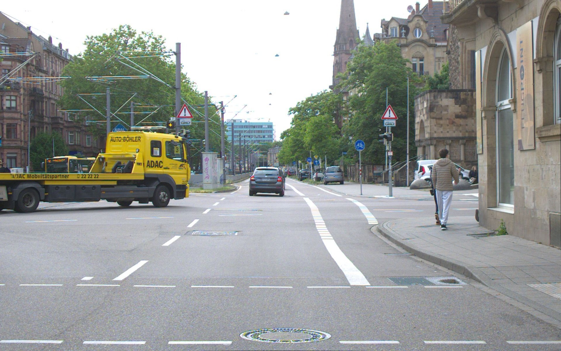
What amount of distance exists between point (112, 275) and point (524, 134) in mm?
8664

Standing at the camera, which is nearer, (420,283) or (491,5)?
(420,283)

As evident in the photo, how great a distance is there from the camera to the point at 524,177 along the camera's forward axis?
61.0ft

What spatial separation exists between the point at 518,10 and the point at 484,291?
8425 mm

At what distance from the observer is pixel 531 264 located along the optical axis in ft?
46.3

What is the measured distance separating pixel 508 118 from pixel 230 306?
472 inches

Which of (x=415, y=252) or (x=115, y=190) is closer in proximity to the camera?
(x=415, y=252)

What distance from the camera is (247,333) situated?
28.9 ft

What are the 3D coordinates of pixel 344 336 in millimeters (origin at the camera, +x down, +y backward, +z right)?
(1414, -8683, 567)

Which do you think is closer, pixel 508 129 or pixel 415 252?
pixel 415 252

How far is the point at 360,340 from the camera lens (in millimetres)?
8453

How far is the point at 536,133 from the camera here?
1750 centimetres

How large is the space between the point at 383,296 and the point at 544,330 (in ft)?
8.90

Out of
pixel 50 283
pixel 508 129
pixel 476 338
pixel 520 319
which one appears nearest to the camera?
pixel 476 338

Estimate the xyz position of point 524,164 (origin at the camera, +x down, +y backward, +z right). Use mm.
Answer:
(-144, -18514, 4552)

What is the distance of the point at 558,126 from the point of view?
54.5 ft

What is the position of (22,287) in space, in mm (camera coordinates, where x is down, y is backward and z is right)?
(1371, -11979, -3067)

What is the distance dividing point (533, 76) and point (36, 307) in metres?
10.7

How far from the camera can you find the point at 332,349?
804cm

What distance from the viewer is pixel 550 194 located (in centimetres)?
1676

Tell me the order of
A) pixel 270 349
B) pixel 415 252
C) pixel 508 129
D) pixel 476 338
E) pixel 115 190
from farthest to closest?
pixel 115 190, pixel 508 129, pixel 415 252, pixel 476 338, pixel 270 349

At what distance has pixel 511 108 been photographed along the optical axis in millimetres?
20553

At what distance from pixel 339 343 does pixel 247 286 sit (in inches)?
165
